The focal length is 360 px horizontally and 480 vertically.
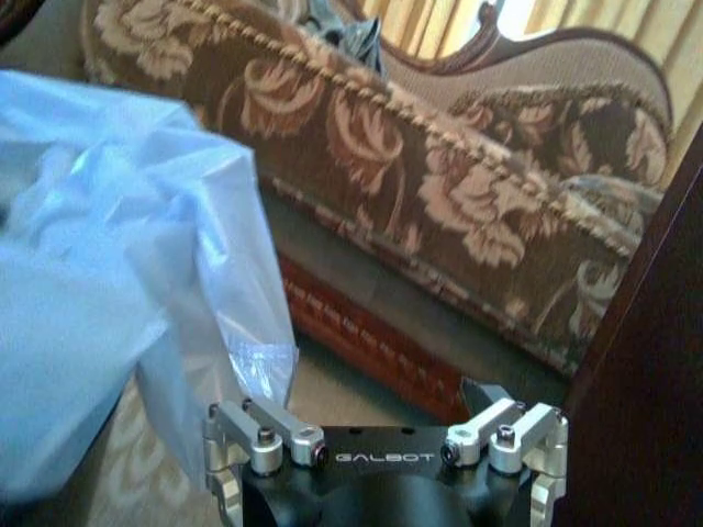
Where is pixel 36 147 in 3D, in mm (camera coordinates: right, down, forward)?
(-178, -52, 197)

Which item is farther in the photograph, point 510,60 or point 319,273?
point 510,60

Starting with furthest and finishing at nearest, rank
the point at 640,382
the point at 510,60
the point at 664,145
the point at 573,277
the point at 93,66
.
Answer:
the point at 510,60, the point at 664,145, the point at 93,66, the point at 573,277, the point at 640,382

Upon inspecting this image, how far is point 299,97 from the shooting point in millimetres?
598

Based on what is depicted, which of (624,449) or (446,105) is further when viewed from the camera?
(446,105)

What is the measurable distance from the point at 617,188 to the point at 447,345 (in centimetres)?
44.9

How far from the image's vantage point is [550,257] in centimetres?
57.3

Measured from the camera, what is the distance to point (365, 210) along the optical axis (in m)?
0.587

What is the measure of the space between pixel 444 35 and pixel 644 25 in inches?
40.32

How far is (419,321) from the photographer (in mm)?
679

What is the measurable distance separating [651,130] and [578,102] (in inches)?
9.59

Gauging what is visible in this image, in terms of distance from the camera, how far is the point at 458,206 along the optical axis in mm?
578

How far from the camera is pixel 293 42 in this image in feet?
2.019

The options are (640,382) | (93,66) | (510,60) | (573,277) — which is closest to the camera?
(640,382)

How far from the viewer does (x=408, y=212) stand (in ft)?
1.908

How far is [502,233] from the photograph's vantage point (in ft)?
1.885

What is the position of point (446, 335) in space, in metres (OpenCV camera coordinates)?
(0.170, 0.090, 0.671)

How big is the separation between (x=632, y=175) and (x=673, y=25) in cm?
125.7

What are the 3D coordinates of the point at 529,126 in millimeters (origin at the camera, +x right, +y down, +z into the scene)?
(570, -356, 1165)

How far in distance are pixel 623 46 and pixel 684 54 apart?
31.13 inches

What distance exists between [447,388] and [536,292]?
212 mm

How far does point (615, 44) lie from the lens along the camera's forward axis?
1.415m

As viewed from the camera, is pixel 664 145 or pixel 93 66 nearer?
pixel 93 66
